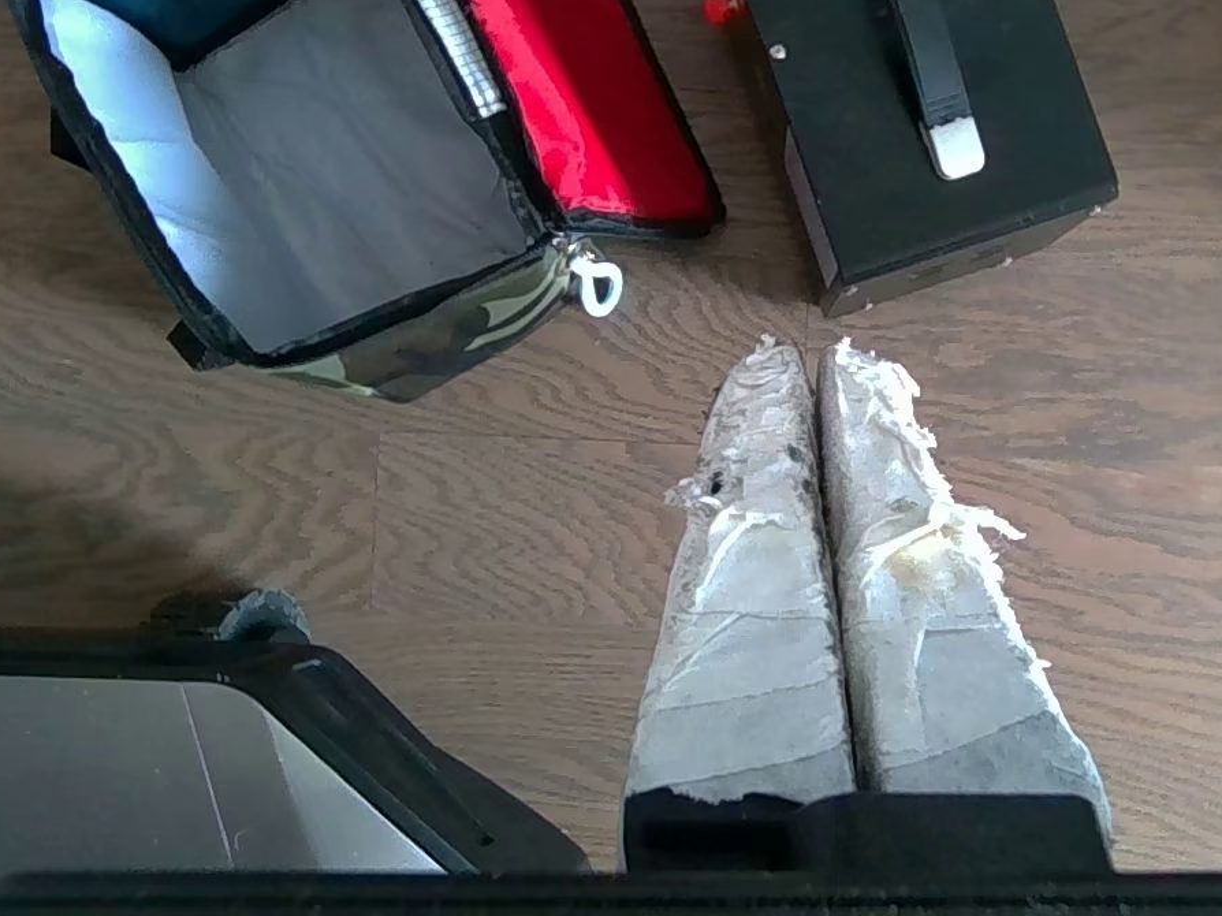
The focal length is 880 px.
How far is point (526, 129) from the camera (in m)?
0.48
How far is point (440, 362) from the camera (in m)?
0.55
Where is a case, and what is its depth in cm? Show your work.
Position in the image: (950, 207)
Edges: (785, 123), (1071, 47)
Size in pixels = √((1071 - 785)² + (123 - 47)²) = 296 px
Real size ≈ 16.1 cm
Distance from the camera = focal length × real size / size in pixels = 880 × 16.1 / 296 = 47.9 cm
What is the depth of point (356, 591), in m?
0.61
